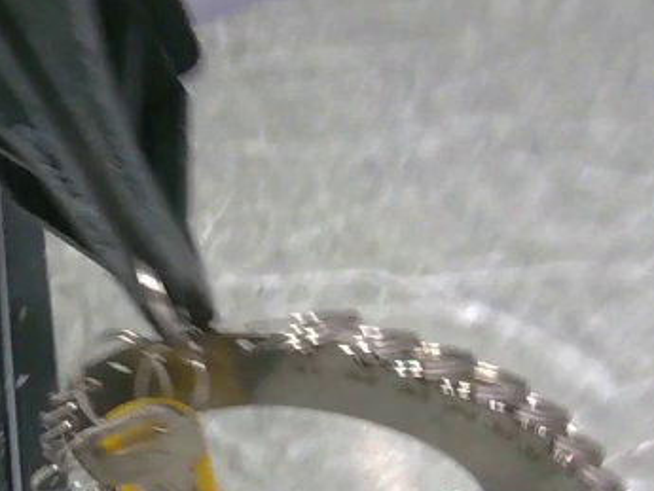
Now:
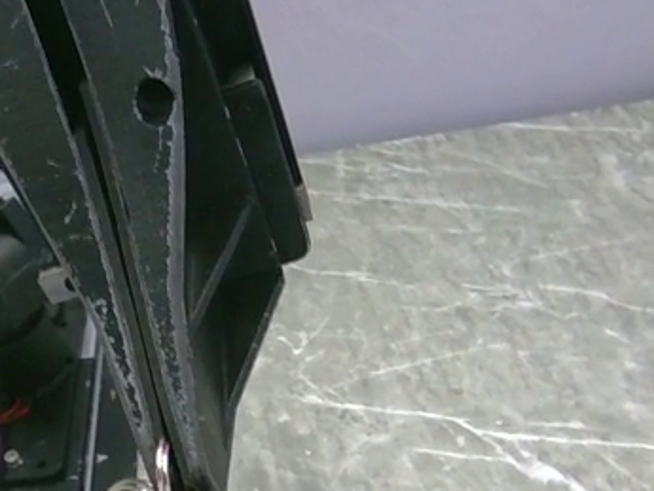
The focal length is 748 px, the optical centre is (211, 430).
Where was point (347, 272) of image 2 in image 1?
[245, 141]
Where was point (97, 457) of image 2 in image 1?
[18, 380]
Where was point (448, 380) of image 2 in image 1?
[363, 234]
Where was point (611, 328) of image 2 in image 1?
[520, 152]
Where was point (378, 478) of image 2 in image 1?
hidden
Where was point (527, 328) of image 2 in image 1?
[437, 167]
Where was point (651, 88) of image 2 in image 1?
out of view
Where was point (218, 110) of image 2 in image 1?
moved
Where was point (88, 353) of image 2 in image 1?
out of view
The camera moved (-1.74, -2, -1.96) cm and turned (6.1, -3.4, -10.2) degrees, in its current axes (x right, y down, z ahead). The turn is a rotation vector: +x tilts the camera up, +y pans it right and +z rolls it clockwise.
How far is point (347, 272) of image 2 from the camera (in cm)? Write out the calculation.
Match in image 1: (245, 141)
Lens distortion: small
Without the rotation = (245, 141) rotated by (-6.1, 3.4, 10.2) degrees = (330, 241)
Shift in y = 241 − 272 = -31 px
Pixels from centre = 241 − 430 = -189 px
Depth = (focal length × move down − pixels from centre × move ahead) ÷ shift = (748 × (-2) − (-189) × (-1.96)) ÷ (-31) = (-1496 − 370.44) ÷ (-31) = -1866.44 ÷ (-31) = 60.2 cm
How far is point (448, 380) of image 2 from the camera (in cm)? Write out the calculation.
Match in image 1: (363, 234)
Lens distortion: small
Without the rotation = (363, 234) rotated by (-6.1, 3.4, 10.2) degrees = (431, 348)
Shift in y = 348 − 380 = -32 px
Pixels from centre = 348 − 430 = -82 px
Depth = (focal length × move down − pixels from centre × move ahead) ÷ shift = (748 × (-2) − (-82) × (-1.96)) ÷ (-32) = (-1496 − 160.72) ÷ (-32) = -1656.72 ÷ (-32) = 51.8 cm
